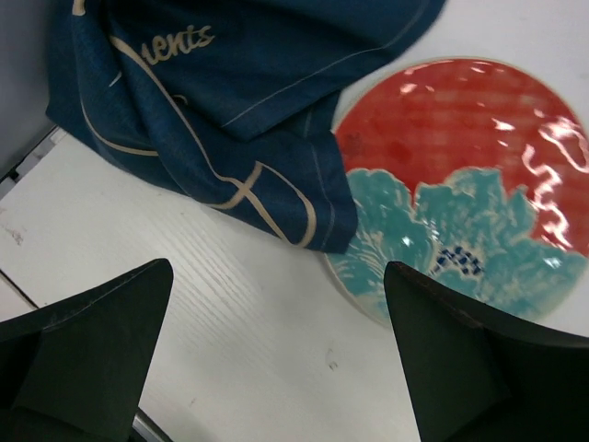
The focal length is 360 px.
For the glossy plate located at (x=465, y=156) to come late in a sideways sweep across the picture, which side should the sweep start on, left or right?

left

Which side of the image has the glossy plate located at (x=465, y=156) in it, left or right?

right

